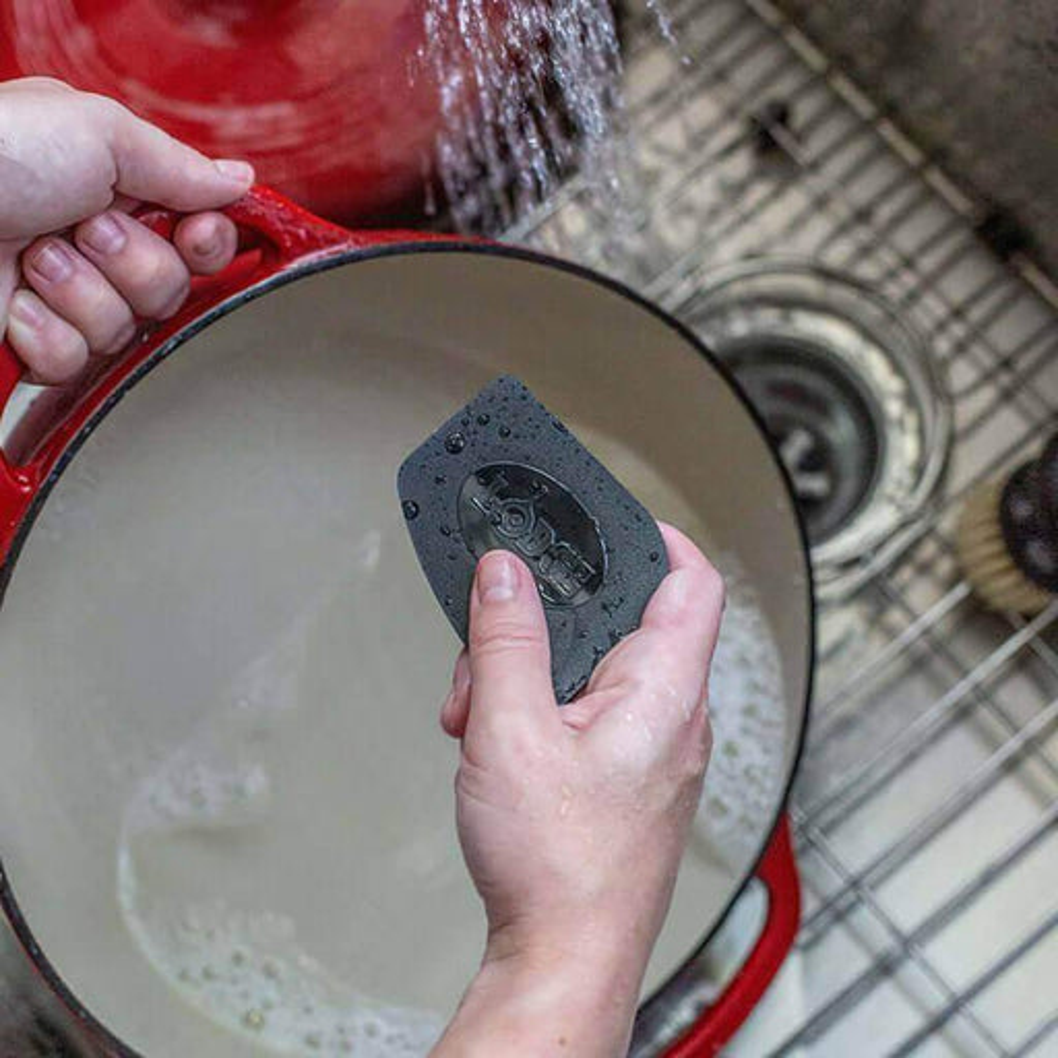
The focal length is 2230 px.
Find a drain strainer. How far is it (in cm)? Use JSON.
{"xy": [833, 406], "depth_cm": 83.4}
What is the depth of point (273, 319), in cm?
71.4
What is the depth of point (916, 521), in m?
0.811
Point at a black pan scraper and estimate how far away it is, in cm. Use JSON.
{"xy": [534, 521], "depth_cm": 60.9}
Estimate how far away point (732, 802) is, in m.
0.746
